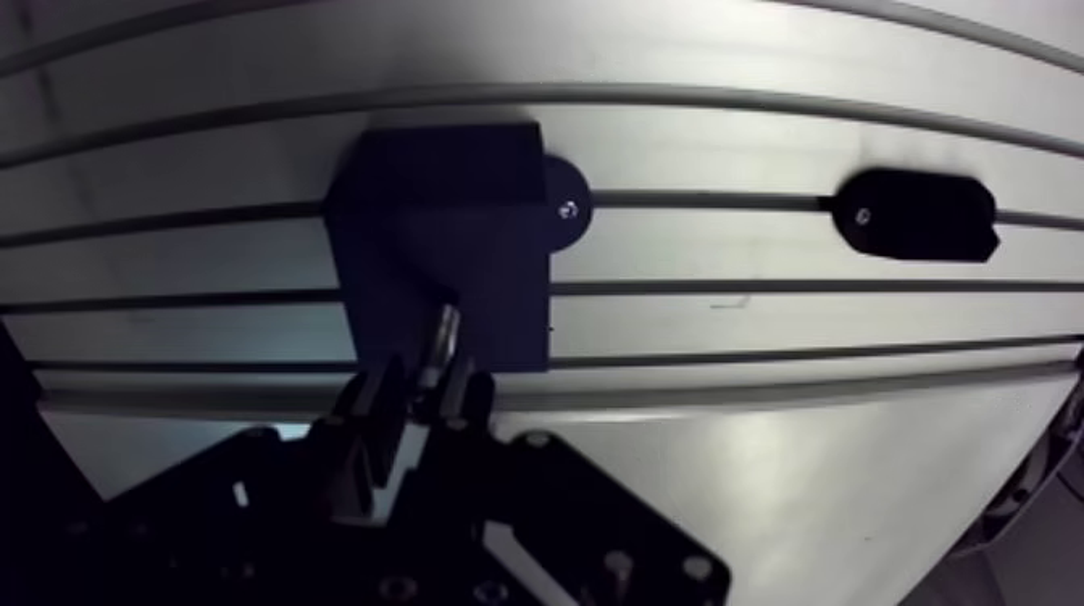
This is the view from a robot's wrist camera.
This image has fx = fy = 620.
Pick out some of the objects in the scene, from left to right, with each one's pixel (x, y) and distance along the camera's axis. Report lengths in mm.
1. black plastic bracket: [471, 219]; 197 mm
2. black plastic bracket: [892, 213]; 257 mm

